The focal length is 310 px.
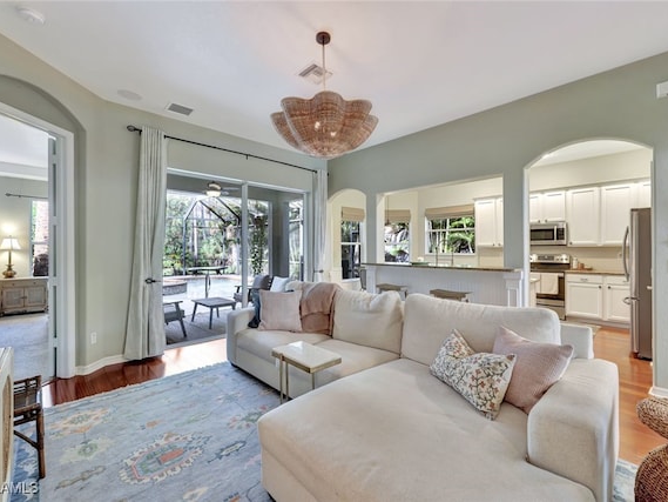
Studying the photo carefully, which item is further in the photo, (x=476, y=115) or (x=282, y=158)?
(x=282, y=158)

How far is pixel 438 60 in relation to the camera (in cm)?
276

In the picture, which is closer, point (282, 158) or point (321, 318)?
point (321, 318)

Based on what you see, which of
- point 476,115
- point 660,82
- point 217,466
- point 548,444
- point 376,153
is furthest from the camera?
point 376,153

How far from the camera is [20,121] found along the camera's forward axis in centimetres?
274

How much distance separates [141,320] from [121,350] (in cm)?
42

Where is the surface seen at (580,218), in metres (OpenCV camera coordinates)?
(4.25, -0.57, 5.43)

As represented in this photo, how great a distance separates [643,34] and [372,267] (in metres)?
3.64

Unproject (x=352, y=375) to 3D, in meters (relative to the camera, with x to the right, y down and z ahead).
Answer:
(0.12, 0.82, 2.08)

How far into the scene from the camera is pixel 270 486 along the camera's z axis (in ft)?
5.17

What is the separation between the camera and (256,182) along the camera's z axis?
195 inches

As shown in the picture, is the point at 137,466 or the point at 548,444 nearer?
the point at 548,444

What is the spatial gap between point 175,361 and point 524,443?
3511 mm

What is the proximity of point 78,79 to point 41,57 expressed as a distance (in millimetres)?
353

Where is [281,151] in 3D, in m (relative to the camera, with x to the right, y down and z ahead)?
(-0.88, -1.66, 5.23)

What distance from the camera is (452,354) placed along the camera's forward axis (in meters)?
1.96

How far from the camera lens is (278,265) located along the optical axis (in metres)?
5.51

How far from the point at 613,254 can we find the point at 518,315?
4847 mm

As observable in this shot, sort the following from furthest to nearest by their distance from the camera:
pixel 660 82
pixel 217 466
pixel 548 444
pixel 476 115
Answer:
pixel 476 115 > pixel 660 82 > pixel 217 466 > pixel 548 444

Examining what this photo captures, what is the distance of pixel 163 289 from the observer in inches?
163

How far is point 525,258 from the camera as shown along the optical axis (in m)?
3.61

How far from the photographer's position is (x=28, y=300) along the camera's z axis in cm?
585

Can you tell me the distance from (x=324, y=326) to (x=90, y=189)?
2843 mm
